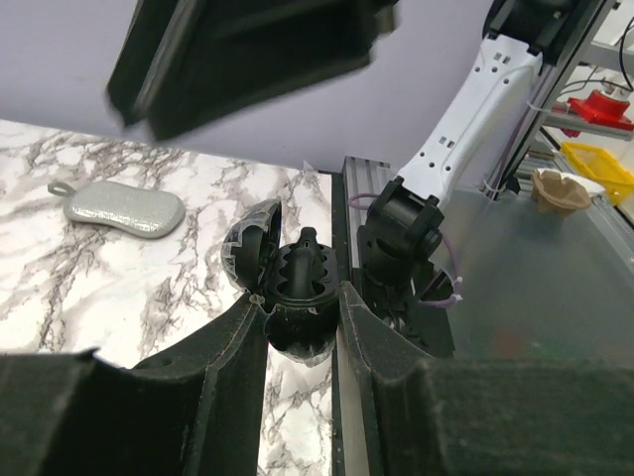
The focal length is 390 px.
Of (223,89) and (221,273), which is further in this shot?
(221,273)

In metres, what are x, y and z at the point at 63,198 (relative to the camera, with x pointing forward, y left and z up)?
(0.553, 0.361, 0.056)

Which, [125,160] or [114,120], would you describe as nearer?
[125,160]

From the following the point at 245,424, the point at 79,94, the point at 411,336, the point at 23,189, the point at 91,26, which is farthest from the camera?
the point at 79,94

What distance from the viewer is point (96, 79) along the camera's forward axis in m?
0.67

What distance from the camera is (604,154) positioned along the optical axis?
261.6 centimetres

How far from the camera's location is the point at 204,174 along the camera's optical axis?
2.158 feet

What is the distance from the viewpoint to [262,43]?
125mm

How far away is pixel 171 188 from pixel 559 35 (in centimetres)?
54.1

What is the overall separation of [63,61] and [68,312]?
0.46 meters

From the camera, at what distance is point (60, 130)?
26.57 inches

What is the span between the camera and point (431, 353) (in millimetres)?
468

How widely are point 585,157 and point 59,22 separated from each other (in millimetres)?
3163

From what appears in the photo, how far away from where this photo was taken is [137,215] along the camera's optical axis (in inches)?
20.95

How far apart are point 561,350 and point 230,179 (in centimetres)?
55.4

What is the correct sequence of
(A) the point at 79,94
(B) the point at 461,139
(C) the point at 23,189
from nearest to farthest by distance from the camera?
(B) the point at 461,139
(C) the point at 23,189
(A) the point at 79,94

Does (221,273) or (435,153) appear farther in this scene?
(221,273)

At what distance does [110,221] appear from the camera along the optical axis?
519mm

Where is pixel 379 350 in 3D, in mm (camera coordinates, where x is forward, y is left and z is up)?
(81, -13, -24)

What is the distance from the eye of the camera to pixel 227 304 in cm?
47.1

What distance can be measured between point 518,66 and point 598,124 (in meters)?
1.02

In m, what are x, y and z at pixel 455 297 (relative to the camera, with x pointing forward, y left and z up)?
(0.534, -0.192, -0.082)

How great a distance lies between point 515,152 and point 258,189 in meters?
0.47
